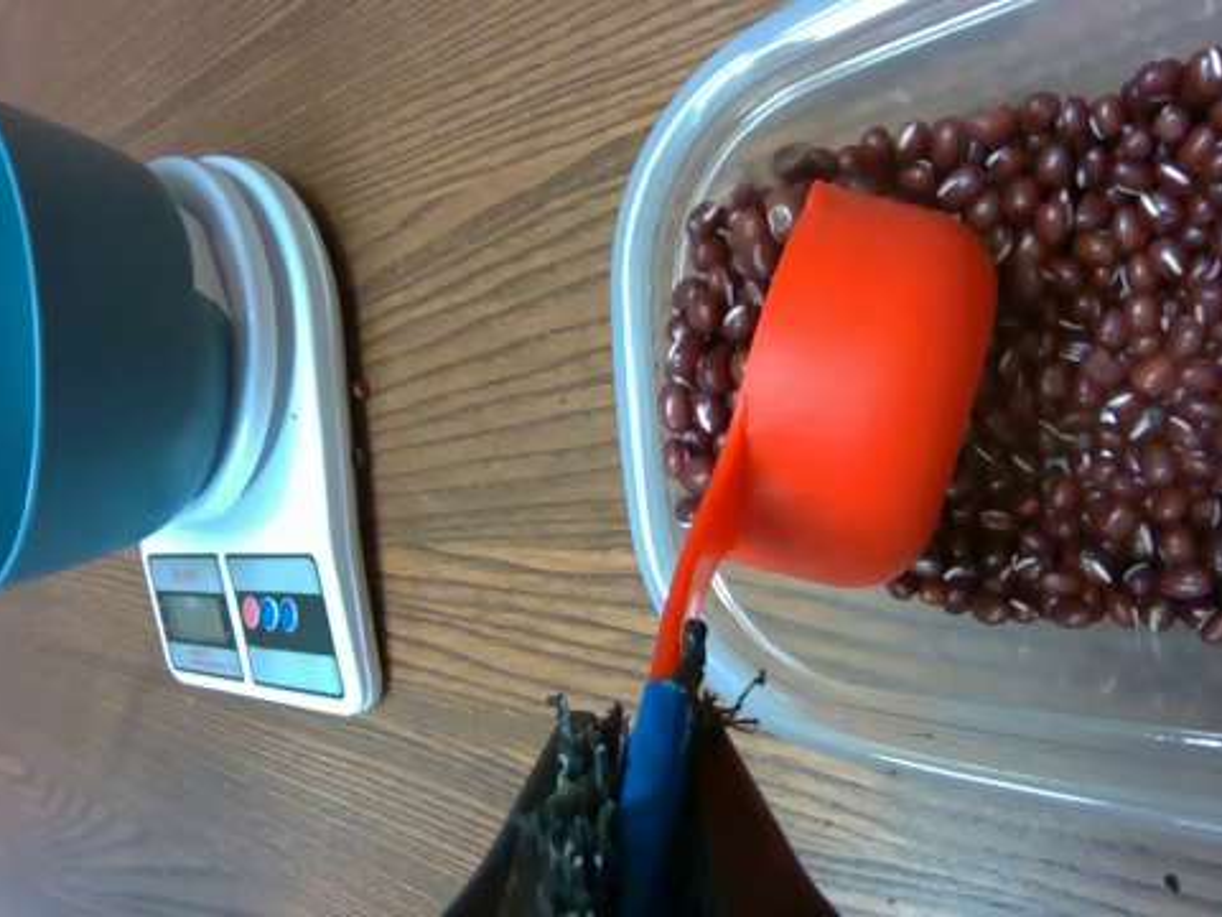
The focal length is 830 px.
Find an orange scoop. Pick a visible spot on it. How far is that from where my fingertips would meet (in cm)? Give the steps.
Where the fingertips would meet: at (663, 759), depth: about 9.5 cm
Orange scoop: at (821, 505), depth: about 11.6 cm
Ahead = object depth - fingertip depth = 11.6 - 9.5 = 2.1 cm
Right of the fingertips: about 2.2 cm
Down from the fingertips: about -2.8 cm
Straight-line distance = sqrt(ahead^2 + right^2 + down^2) = sqrt(2.1^2 + 2.2^2 + (-2.8)^2) = 4.1 cm
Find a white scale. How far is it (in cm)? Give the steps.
Position in the image: (255, 571)
Edge pixels: (210, 156), (270, 698)
Size in pixels = sqrt((270 - 210)^2 + (698 - 156)^2) = 545 px
Physical size: about 21.2 cm
Depth = focal length * physical size / size in pixels = 830 * 21.2 / 545 = 32.3 cm
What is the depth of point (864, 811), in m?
0.201
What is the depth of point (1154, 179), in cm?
13.3
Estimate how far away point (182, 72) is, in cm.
38.8
